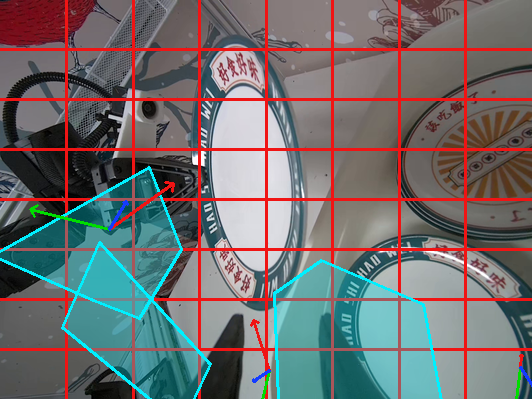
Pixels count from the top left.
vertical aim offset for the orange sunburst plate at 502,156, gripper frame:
Up 1.8 centimeters
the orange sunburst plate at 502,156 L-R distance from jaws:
Right 23.1 centimeters
